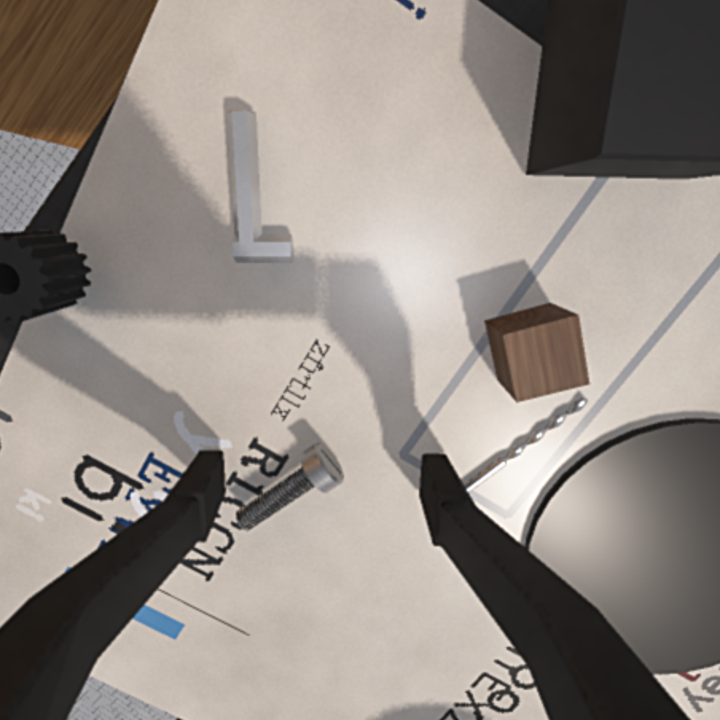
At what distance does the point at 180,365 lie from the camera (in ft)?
0.523

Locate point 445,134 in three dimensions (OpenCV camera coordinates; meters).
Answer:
(0.023, -0.062, 0.142)

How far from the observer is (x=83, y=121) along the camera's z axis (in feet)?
2.189

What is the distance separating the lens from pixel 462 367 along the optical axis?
16.1cm

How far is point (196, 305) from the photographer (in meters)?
0.154

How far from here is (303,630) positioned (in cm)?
18.8

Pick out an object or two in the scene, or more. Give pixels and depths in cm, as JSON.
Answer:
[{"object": "gear", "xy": [37, 266], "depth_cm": 12.8}, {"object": "coaster", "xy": [673, 539], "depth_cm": 17.4}, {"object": "block", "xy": [537, 351], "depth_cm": 13.9}, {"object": "bolt", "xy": [313, 473], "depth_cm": 15.4}, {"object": "hex key", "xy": [249, 196], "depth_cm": 13.9}]

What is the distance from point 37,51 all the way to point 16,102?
0.062m

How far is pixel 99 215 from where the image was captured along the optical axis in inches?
5.77

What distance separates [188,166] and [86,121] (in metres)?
0.676

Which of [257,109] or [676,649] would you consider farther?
[676,649]

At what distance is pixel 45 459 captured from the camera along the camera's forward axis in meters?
0.168

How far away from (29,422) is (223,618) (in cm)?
10.0

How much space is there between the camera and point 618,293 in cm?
15.5

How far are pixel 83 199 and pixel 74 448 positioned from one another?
0.269ft

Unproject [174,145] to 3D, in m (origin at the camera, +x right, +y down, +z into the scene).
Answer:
(-0.053, -0.061, 0.142)

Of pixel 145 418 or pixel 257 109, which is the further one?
pixel 145 418

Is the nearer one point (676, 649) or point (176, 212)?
point (176, 212)
